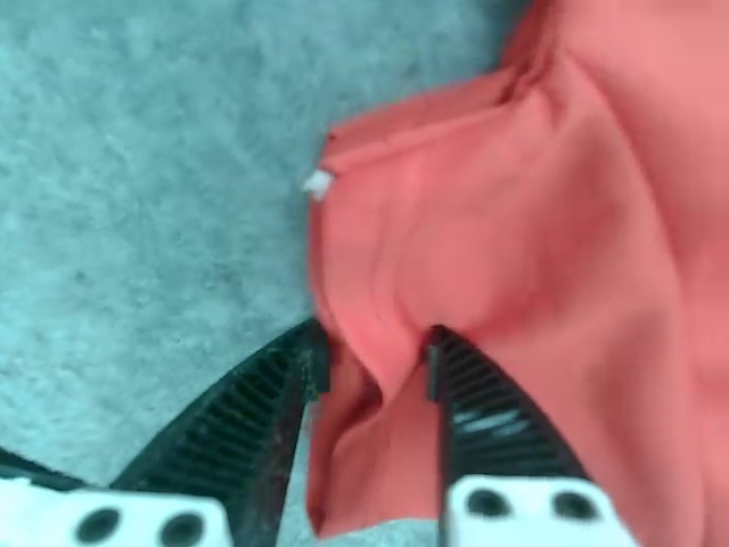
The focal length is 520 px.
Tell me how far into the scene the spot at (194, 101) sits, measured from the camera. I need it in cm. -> 9.5 cm
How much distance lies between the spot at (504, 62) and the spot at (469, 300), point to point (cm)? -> 4.9 cm
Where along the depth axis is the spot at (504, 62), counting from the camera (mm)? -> 91 mm
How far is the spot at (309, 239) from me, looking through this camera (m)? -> 0.107 m
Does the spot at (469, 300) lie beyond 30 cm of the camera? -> no
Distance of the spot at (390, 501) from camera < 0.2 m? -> yes
